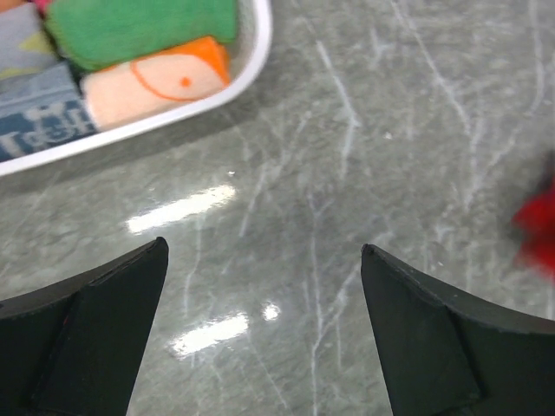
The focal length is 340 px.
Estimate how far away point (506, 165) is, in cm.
39.3
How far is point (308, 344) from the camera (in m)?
0.37
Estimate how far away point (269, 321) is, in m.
0.37
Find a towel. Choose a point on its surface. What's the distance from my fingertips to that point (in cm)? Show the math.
Where the fingertips would meet: at (262, 250), depth: about 14.9 cm
Towel: at (101, 34), depth: about 28.3 cm
Ahead = object depth - fingertip depth = 28.3 - 14.9 = 13.4 cm
Right of the fingertips: about -14.2 cm
Down from the fingertips: about -16.6 cm
Distance = sqrt(ahead^2 + right^2 + down^2) = sqrt(13.4^2 + (-14.2)^2 + (-16.6)^2) = 25.6 cm
